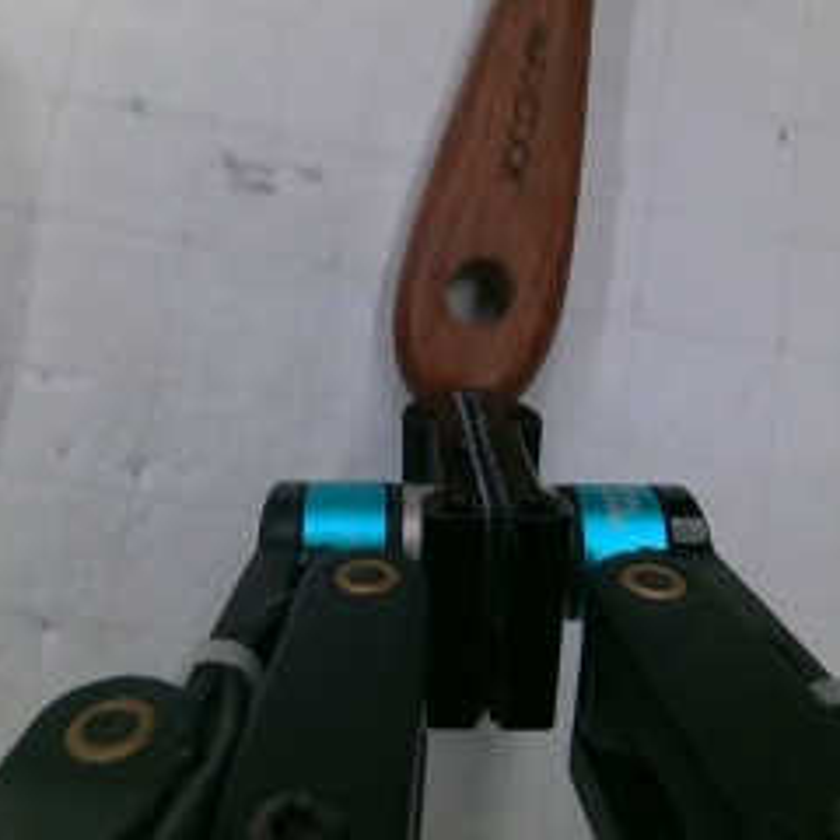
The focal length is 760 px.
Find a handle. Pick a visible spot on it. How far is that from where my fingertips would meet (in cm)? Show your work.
Where the fingertips would meet: pixel (457, 470), depth: about 11.4 cm
Handle: pixel (481, 288), depth: about 9.8 cm
Ahead = object depth - fingertip depth = 9.8 - 11.4 = -1.6 cm
Right of the fingertips: about 0.2 cm
Down from the fingertips: about -2.4 cm
Straight-line distance = sqrt(ahead^2 + right^2 + down^2) = sqrt((-1.6)^2 + 0.2^2 + (-2.4)^2) = 2.9 cm
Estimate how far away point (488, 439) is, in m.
0.084
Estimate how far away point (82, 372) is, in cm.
11.3
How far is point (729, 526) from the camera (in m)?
0.117
